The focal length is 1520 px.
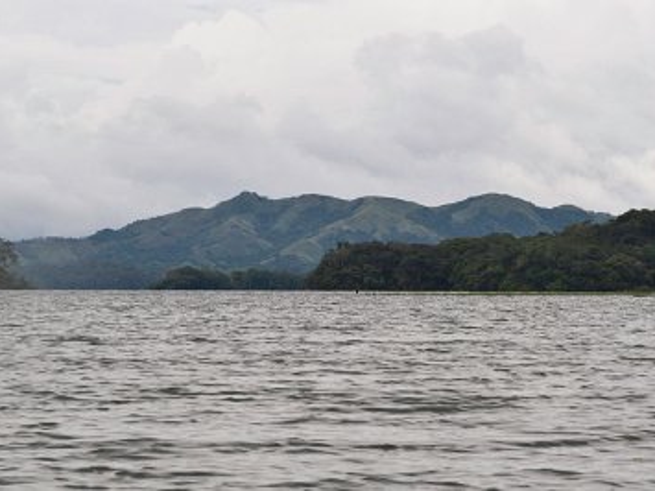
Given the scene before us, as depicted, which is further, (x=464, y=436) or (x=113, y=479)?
(x=464, y=436)

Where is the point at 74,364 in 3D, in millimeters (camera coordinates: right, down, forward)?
(-11041, 5206, 66906)

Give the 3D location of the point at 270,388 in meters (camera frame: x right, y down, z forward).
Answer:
(-1.96, 4.92, 52.38)

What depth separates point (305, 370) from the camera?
209ft

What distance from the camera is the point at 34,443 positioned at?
35308mm

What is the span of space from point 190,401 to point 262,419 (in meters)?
6.54

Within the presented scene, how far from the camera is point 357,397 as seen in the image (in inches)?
1915

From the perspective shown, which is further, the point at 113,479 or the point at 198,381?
the point at 198,381

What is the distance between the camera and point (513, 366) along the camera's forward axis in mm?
66078

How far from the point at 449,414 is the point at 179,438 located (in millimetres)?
9225

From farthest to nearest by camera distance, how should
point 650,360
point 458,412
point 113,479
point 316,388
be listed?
1. point 650,360
2. point 316,388
3. point 458,412
4. point 113,479

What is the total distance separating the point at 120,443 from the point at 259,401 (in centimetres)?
1188

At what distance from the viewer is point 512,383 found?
55.1m

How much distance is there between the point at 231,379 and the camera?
188 ft

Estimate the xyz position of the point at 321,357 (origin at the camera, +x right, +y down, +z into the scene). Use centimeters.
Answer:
(-27, 553, 7530)

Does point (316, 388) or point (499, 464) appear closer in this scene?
point (499, 464)

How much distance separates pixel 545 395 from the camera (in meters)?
49.0

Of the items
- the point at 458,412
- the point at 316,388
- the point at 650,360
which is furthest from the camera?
the point at 650,360

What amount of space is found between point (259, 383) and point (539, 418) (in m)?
16.0

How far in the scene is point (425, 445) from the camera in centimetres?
3507

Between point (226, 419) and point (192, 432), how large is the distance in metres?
3.32

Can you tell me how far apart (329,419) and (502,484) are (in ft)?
41.3

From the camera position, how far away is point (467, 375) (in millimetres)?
59693
